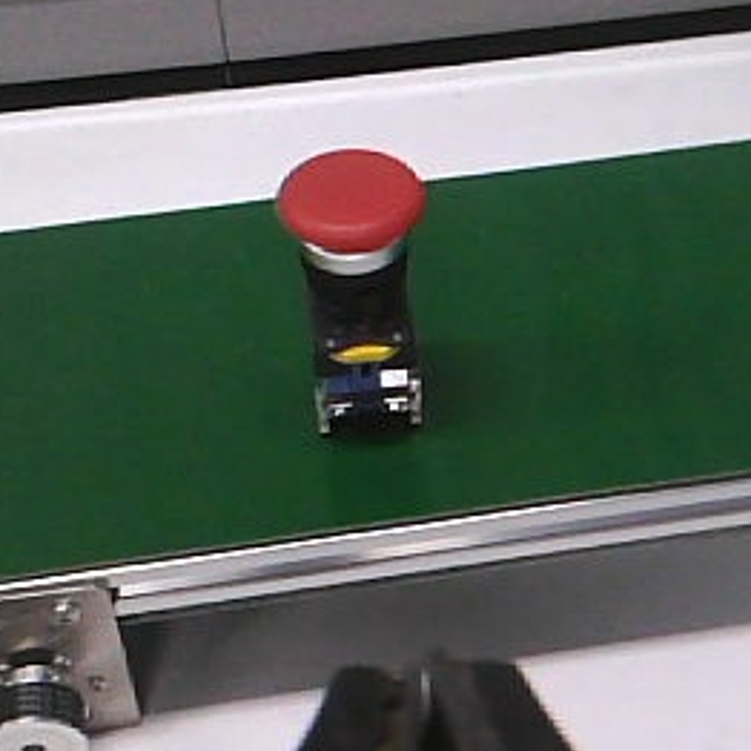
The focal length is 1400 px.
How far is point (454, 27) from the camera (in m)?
0.65
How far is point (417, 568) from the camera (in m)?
0.38
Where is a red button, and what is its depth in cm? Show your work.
Pixel: (348, 199)
Edges: (279, 202), (422, 202)
Apparent size = 422 − 279 = 143 px
Real size ≈ 3.5 cm
Depth = focal length × real size ÷ apparent size = 1400 × 3.5 ÷ 143 = 34.3 cm
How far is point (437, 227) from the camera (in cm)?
46.3
